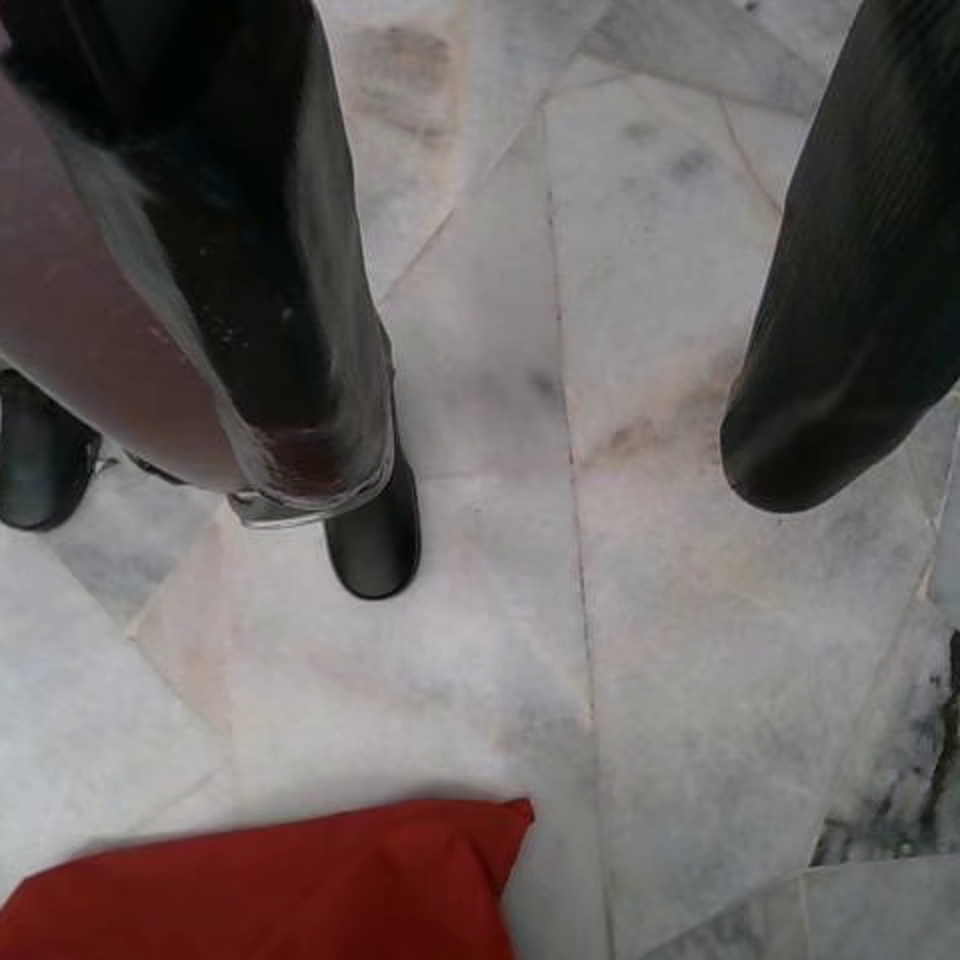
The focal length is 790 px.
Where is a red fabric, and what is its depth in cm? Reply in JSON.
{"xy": [393, 881], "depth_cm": 48.6}
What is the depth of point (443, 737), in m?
0.577
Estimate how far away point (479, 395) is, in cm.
60.7
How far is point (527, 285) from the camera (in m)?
0.615
